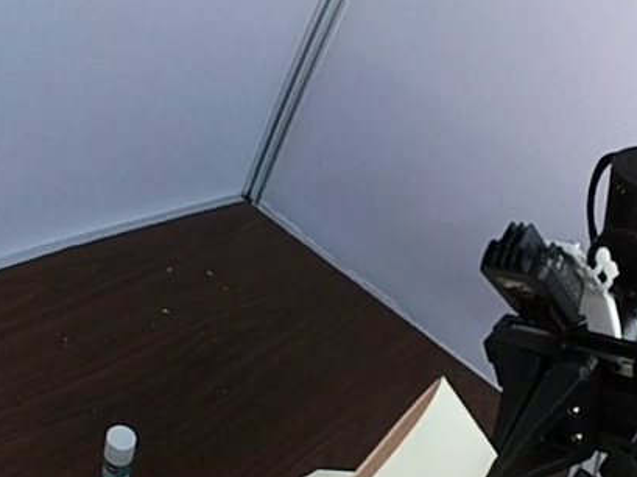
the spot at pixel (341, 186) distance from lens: 91cm
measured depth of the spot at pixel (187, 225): 81cm
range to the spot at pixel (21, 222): 60cm
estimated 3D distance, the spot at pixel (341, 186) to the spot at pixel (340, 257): 13cm
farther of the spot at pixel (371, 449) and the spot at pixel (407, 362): The spot at pixel (407, 362)
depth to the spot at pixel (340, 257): 93cm
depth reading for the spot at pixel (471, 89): 75cm
